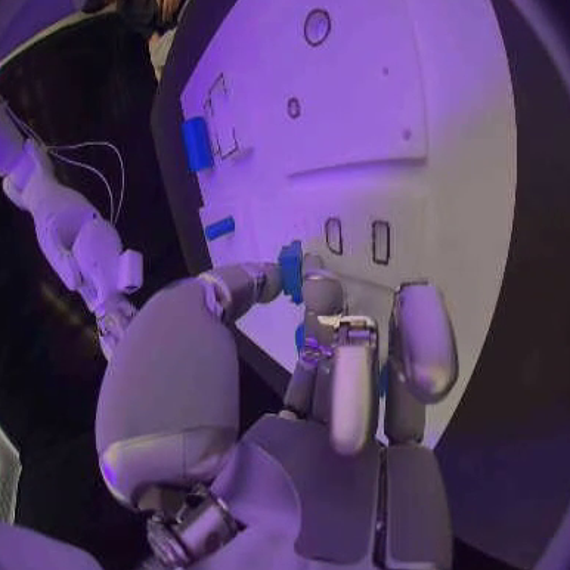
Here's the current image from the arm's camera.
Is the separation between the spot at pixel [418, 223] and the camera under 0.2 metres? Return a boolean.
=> true
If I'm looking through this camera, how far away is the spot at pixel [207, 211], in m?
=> roughly 0.304 metres
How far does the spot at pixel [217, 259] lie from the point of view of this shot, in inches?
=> roughly 12.7 inches
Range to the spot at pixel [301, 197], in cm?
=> roughly 16.0 centimetres
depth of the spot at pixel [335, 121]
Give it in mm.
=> roughly 110 millimetres
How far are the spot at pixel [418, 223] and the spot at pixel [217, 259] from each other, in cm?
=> roughly 29.1 centimetres
